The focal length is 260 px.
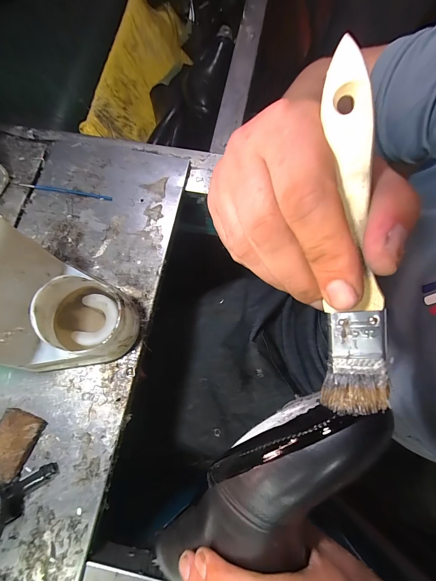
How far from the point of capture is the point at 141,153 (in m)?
0.454

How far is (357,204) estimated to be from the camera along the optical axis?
11.1 cm

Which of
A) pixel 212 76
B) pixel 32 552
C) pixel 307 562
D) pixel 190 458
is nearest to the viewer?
pixel 307 562

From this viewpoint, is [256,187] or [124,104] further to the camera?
[124,104]

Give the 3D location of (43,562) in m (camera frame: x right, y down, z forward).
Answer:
(-0.191, 0.297, 0.265)

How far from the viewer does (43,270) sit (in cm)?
29.6

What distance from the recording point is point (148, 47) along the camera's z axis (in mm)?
670

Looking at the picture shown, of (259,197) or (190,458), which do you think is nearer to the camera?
(259,197)

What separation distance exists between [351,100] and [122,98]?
0.650 meters

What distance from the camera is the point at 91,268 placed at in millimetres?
382

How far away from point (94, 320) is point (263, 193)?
0.981 ft

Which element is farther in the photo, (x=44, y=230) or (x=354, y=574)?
(x=44, y=230)

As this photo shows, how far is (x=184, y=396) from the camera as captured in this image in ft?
1.711

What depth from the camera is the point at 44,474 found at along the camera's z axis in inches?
11.15

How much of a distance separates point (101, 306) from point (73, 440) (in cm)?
16.5

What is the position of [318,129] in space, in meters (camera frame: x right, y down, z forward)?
(0.039, -0.063, 0.108)

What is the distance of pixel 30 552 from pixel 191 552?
0.233 m

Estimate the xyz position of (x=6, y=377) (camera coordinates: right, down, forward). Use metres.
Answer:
(-0.274, 0.114, 0.325)

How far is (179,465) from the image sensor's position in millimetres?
460

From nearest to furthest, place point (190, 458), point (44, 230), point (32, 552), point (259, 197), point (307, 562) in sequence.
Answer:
point (259, 197), point (307, 562), point (32, 552), point (44, 230), point (190, 458)

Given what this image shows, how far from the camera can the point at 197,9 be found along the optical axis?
66.9cm

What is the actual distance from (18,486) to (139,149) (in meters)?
0.503

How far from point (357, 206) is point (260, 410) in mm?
386
